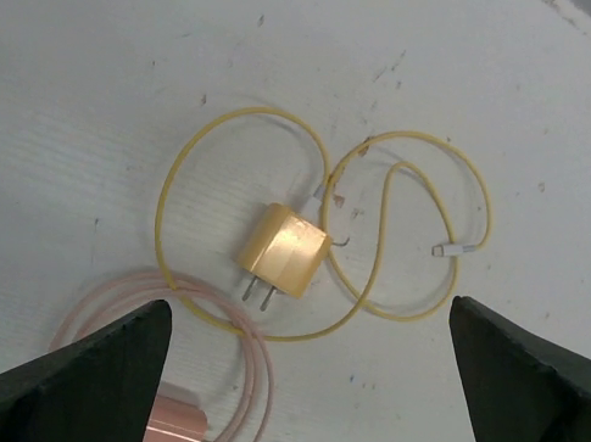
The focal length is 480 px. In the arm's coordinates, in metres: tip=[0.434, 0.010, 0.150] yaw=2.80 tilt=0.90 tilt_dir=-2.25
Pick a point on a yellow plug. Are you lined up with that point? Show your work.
Yellow plug: at (285, 249)
Going straight down, the gripper lands at: (226, 264)
Error right in the picture ≈ 0.027 m
Error up in the picture ≈ 0.010 m
Picture right, in the arm's axes = (cos(yaw), sin(yaw)) = (cos(2.80), sin(2.80)) = (-0.942, 0.335)
Picture up, in the arm's axes = (-sin(yaw), cos(yaw)) = (-0.335, -0.942)
Move = error right × picture right + error up × picture up = 0.027 × (-0.942, 0.335) + 0.010 × (-0.335, -0.942) = (-0.029, 0.000) m
Target = tip + move = (0.434, 0.010) + (-0.029, 0.000) = (0.405, 0.010) m
Distance to move = √((-0.029)² + 0.000²) = 0.029 m
Lined up (within 0.02 m)? 0.029 ≥ 0.02, so no
